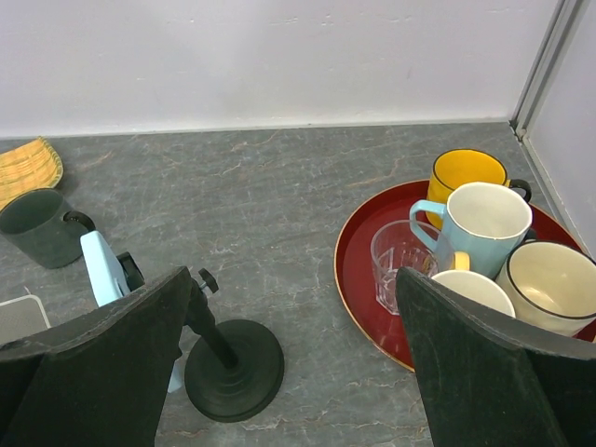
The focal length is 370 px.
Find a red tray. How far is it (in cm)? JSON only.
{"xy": [389, 205], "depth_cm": 54.3}
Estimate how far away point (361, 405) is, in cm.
37.4
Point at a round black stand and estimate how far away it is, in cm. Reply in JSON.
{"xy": [228, 395], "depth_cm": 38.0}
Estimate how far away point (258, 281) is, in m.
0.487
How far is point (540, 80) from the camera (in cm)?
61.3
